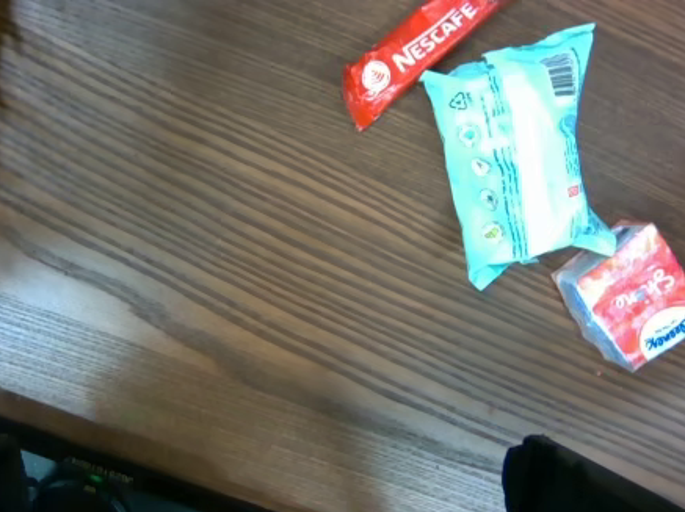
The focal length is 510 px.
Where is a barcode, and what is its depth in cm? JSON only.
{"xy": [558, 63], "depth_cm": 24.5}
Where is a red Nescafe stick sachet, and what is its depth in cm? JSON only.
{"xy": [370, 94], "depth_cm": 27.2}
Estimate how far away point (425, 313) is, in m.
0.32
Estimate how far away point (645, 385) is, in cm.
32.9
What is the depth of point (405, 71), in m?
0.27
